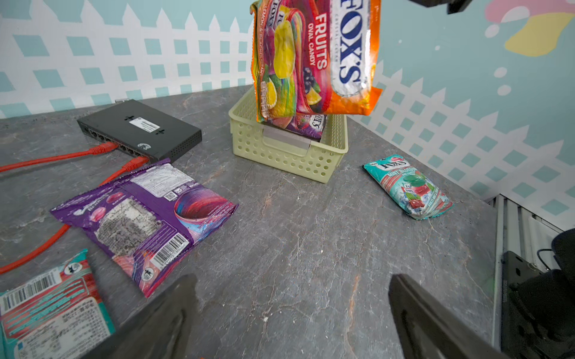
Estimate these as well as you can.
Would the hand remain short of the fruit bag located at <406, 185> following a 10 centimetres forward move along its axis? Write 1 for yes and 0 for no. 1
What's the distance to the basket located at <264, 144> from the camera position? roughly 35.0 centimetres
Left or right: which way must the jaws travel to line up with the purple bag located at <146, 216>? left
The purple bag located at <146, 216>: how far in front of the fingers, along the direction the hand points? roughly 13.2 centimetres
Looking at the gripper, is the fruit bag located at <406, 185> off to its left or its right? right
How far left or right of the fingertips is the basket? 4.5 centimetres to the left
